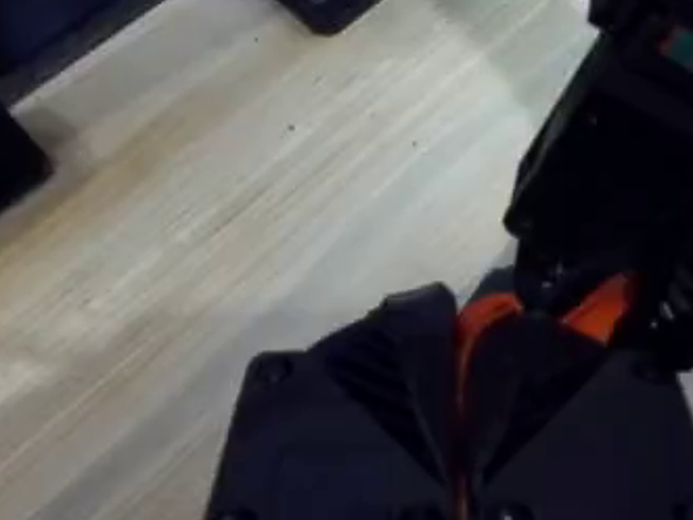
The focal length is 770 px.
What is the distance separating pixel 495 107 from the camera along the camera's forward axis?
13.72 inches

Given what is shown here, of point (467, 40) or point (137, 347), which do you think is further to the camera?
point (467, 40)

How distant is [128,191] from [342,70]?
0.110m

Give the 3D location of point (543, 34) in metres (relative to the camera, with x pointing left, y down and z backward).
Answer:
(-0.095, -0.109, -0.361)

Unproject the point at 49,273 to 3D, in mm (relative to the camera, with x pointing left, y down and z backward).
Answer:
(121, 6, -337)

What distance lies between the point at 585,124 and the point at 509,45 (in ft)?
0.632

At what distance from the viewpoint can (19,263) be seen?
13.39 inches

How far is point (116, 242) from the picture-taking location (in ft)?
1.114

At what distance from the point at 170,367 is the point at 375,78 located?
0.157 meters

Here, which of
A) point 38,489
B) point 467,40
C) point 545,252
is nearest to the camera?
point 545,252

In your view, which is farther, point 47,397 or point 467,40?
point 467,40

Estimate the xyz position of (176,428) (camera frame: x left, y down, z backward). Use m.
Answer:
(0.064, 0.065, -0.309)

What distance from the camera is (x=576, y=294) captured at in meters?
0.220

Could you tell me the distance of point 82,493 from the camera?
0.997 feet

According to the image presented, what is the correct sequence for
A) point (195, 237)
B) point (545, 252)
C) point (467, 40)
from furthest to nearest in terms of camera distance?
point (467, 40) > point (195, 237) > point (545, 252)

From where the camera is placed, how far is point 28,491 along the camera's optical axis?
0.306 meters

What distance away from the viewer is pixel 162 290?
1.083ft

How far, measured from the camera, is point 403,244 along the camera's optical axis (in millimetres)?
328

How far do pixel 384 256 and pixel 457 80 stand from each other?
3.72 inches

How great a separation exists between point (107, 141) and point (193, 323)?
9.6 cm

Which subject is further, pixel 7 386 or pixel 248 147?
pixel 248 147

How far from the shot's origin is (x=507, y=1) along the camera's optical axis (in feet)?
1.210

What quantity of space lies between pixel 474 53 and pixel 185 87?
0.442 feet
